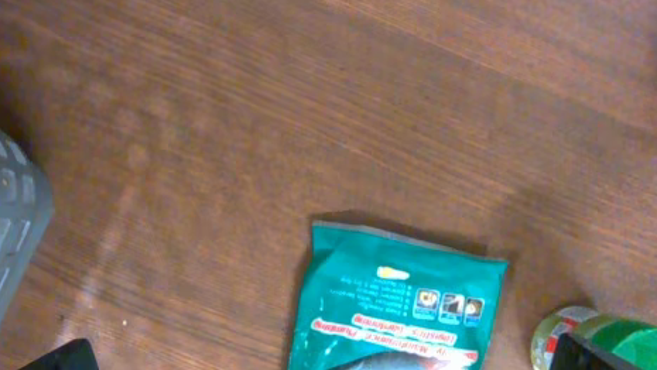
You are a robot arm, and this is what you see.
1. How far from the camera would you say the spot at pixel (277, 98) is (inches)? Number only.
13.7
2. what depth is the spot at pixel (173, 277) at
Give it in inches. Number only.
12.9
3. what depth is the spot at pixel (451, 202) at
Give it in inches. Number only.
13.5
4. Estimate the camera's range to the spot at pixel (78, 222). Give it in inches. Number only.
12.9
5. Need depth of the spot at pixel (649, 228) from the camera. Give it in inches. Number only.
13.7
